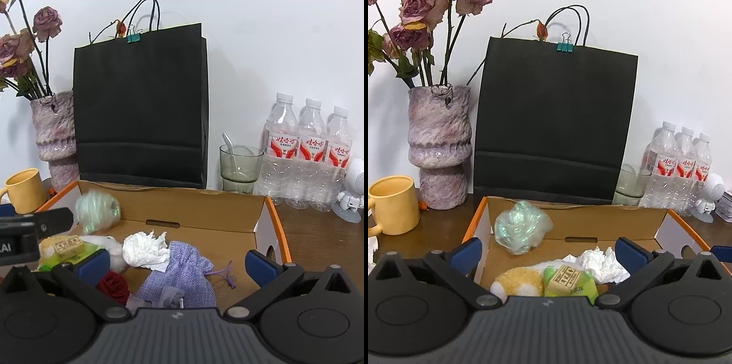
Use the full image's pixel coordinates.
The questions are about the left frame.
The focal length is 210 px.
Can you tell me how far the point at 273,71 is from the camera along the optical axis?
0.35 m

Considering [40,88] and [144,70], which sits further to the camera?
[40,88]

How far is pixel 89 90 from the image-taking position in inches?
13.22

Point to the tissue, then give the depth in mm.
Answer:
[147, 249], 237 mm

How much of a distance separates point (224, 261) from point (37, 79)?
19.60 inches

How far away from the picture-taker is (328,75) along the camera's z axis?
0.31 meters

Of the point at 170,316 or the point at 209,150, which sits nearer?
the point at 170,316

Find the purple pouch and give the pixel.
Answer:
(180,273)

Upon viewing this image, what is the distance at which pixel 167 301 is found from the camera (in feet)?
0.63

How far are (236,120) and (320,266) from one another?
0.32 metres

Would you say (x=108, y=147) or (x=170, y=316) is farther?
(x=108, y=147)

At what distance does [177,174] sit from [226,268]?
176 millimetres

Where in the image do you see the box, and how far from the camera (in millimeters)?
[276, 222], 234 millimeters

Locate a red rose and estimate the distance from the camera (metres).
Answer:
(113, 284), 0.186 metres

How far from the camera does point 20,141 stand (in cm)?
57.2

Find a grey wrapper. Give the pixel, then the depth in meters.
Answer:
(167, 298), 0.195 meters

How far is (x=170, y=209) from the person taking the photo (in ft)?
1.10

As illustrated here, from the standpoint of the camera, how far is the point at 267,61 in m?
0.34

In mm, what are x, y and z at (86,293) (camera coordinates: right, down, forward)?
(-34, 38, 60)

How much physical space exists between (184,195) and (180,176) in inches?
1.95

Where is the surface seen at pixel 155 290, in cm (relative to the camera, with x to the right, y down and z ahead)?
(-3.0, 12.0, 20.8)

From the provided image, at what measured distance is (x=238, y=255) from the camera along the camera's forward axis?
28.0cm
